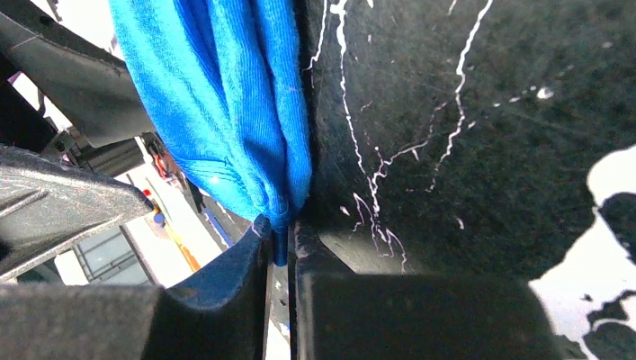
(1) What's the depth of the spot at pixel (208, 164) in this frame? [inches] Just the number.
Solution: 5.8
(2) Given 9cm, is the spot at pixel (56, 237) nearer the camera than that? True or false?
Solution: false
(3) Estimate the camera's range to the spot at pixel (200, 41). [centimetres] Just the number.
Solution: 10.1
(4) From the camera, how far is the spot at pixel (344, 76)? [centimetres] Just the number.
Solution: 8.5
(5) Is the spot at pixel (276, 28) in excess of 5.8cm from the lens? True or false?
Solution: true
